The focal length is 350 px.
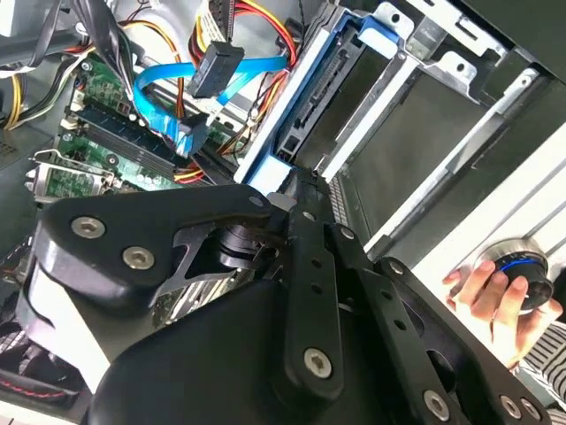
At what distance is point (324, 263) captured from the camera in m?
0.092

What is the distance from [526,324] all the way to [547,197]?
144 millimetres

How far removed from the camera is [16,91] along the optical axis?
0.278 m

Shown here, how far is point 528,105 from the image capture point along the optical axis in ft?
0.471

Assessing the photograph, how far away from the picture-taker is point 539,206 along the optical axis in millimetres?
369

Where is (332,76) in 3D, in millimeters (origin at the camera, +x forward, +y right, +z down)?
(160, 24, -61)

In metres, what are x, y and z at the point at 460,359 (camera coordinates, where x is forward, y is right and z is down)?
(0.092, 0.047, 0.039)

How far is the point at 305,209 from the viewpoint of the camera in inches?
5.16

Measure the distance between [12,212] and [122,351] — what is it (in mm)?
355

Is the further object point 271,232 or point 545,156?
point 545,156

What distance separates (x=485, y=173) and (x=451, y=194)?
0.055 feet

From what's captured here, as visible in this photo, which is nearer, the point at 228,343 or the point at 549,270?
the point at 228,343

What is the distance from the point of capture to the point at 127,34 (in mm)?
287

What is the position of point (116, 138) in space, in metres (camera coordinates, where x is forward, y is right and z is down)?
(0.297, -0.140, -0.062)

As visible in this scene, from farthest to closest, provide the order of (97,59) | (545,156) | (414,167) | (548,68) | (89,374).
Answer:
(545,156) → (97,59) → (414,167) → (548,68) → (89,374)

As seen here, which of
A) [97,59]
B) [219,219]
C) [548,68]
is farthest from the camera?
[97,59]

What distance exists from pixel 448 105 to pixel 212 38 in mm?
146

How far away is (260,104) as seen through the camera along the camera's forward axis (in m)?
0.248

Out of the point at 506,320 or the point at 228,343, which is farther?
the point at 506,320

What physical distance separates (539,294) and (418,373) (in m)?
0.391

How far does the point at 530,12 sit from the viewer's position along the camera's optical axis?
4.94 inches

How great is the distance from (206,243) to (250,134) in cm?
16.6

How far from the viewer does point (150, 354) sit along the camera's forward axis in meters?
0.057
